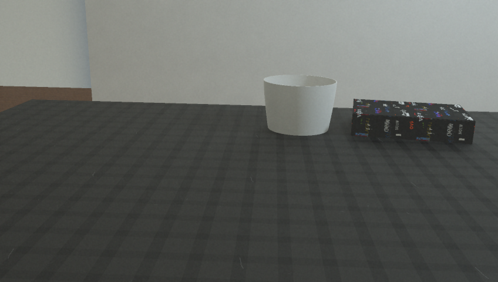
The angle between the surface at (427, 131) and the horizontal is 90°.
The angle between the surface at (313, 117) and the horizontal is 82°.
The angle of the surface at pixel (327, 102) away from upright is 7°.
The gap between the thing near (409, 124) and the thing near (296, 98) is 3.1 centimeters.
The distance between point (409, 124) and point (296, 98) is 17.2 centimeters.
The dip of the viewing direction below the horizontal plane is 16°.
